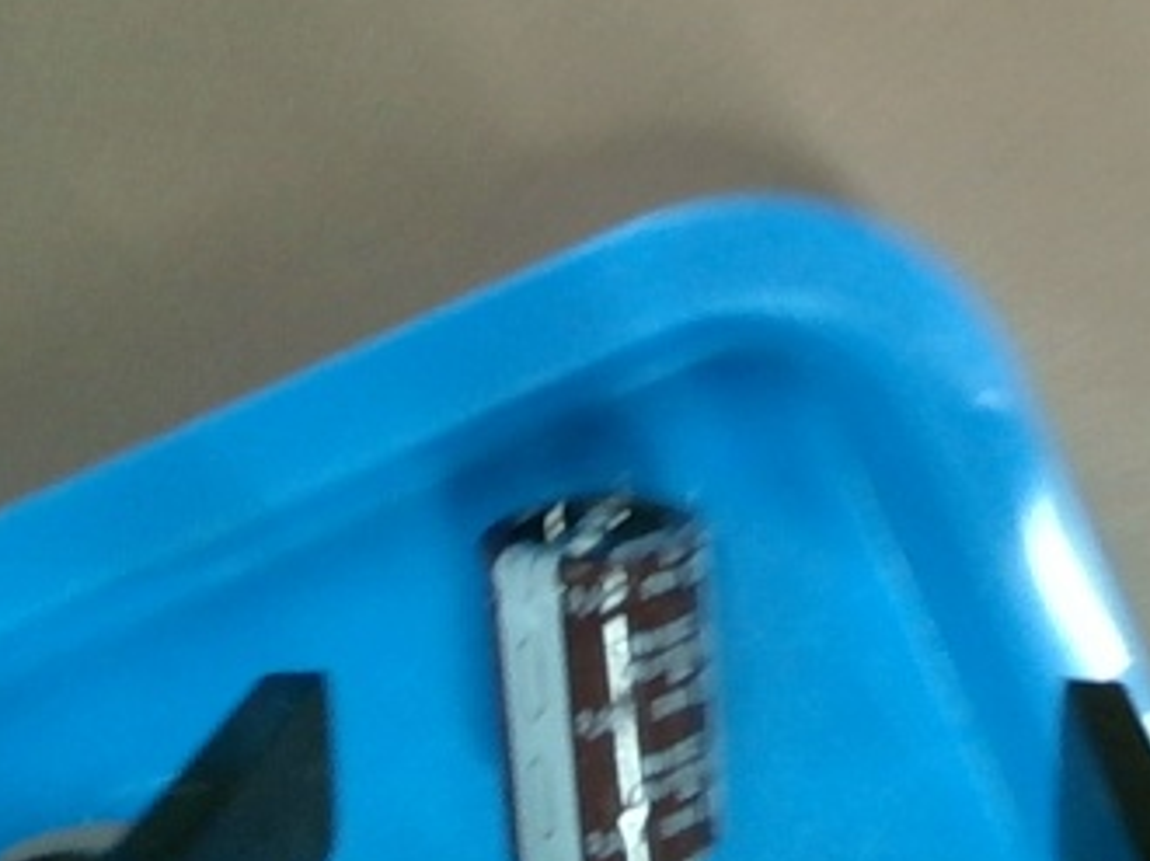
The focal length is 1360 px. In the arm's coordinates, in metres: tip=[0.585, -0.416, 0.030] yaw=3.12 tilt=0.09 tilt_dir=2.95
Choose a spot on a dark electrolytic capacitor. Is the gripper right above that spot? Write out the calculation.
Dark electrolytic capacitor: pixel (601, 573)
Going straight down, the gripper lands at: (688, 688)
Offset right in the picture ~ -0.011 m
Offset up in the picture ~ 0.018 m
Picture right, in the arm's axes = (cos(yaw), sin(yaw)) = (cos(3.12), sin(3.12)) = (-1.000, 0.022)
Picture up, in the arm's axes = (-sin(yaw), cos(yaw)) = (-0.022, -1.000)
Move = offset right * picture right + offset up * picture up = -0.011 * (-1.000, 0.022) + 0.018 * (-0.022, -1.000) = (0.011, -0.018) m
Target = tip + move = (0.585, -0.416) + (0.011, -0.018) = (0.596, -0.434) m
Distance to move = sqrt(0.011**2 + (-0.018)**2) = 0.021 m
Lined up (within 0.02 m)? 0.021 >= 0.02, so no
